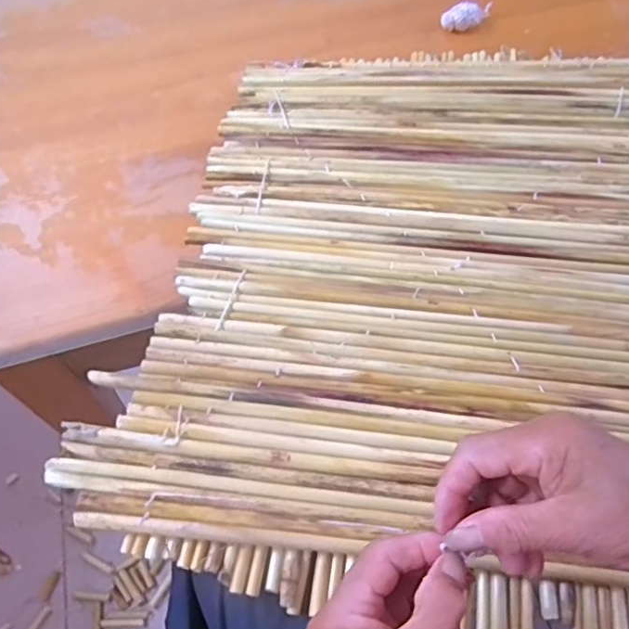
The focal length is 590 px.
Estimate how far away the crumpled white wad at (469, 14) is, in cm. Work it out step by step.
Opposite edges: (441, 26), (492, 4)
True size ≈ 6.3 cm
Apparent size = √((492 − 441)² + (26 − 4)²) = 56 px
Distance = focal length × true size ÷ apparent size = 590 × 6.3 ÷ 56 = 66.4 cm
